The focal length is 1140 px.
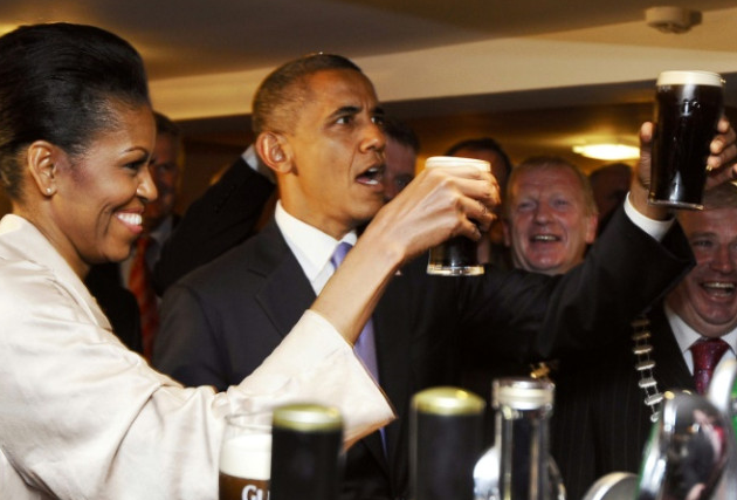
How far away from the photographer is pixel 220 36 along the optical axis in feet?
19.8

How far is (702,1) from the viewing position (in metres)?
4.71

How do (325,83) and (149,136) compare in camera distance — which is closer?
(149,136)

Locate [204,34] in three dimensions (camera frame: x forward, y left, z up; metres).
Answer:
(6.01, 0.87, 1.13)

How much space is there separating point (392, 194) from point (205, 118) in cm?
410

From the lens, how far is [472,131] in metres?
8.85

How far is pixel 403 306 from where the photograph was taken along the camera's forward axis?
2.28m

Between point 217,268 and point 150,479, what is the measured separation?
3.82ft

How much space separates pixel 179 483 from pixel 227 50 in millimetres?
5482

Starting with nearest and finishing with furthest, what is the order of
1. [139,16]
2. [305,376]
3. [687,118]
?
[305,376] → [687,118] → [139,16]

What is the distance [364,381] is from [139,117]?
58 centimetres

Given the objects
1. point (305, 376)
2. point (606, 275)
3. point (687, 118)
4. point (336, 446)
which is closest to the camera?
point (336, 446)

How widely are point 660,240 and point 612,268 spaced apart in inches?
3.7

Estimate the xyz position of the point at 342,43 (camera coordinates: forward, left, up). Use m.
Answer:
(6.11, 0.14, 1.10)

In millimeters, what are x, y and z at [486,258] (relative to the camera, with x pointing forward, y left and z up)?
(4077, -420, -29)

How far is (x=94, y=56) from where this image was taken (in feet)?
4.96

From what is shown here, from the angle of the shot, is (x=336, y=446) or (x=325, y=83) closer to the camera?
(x=336, y=446)

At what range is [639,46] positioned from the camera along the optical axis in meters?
5.31

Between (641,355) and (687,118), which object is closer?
(687,118)

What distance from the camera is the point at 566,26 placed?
5401mm

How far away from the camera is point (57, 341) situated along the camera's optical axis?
1.23 meters

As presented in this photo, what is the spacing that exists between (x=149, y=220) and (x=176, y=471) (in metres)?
3.25

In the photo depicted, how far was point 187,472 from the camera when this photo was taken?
1.16 meters
